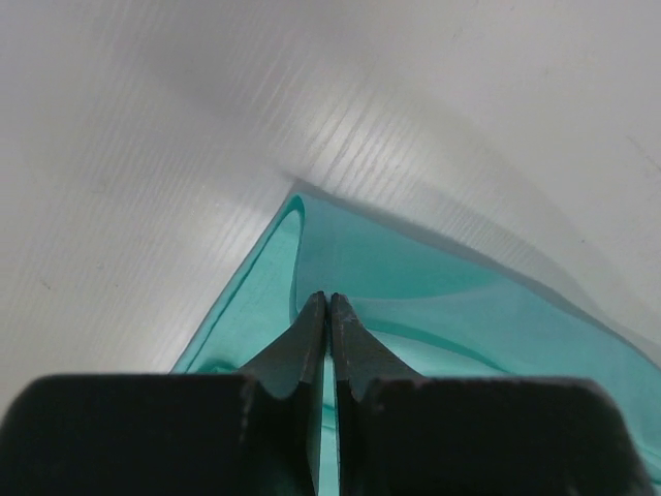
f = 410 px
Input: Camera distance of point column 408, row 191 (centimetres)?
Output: 21.0 centimetres
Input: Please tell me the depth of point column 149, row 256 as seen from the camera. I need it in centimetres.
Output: 20.6 centimetres
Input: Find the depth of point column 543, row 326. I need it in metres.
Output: 0.274 metres
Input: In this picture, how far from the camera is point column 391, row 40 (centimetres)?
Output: 17.4 centimetres
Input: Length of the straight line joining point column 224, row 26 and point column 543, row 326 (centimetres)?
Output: 26.0 centimetres
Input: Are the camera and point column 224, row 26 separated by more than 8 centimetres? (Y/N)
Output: Y
